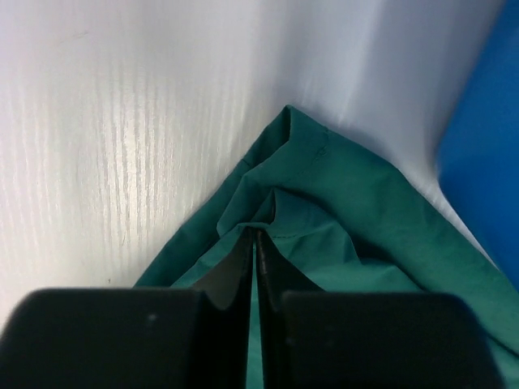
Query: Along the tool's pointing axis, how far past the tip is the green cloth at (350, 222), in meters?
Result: 0.009 meters.
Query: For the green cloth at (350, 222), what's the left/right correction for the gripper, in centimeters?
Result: Right: 4.8 centimeters.
